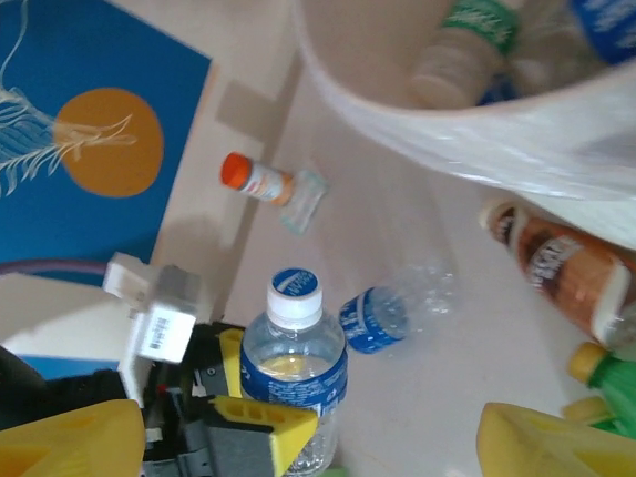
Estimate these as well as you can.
(1) To wedge a folded napkin into the gap between the green bottle located at (x=631, y=385) and the white cap located at (x=293, y=288), which side of the green bottle located at (x=631, y=385) should it go against, from the camera's view: right or left?
Solution: left
(2) Is it wrong to say the green bottle located at (x=631, y=385) isn't to the right of the white cap located at (x=293, y=288)?
Solution: yes
(3) If you stood in front of the camera, facing it, which way, left or right, would you turn your head to look straight at the brownish bottle located at (x=606, y=294)?
Solution: left
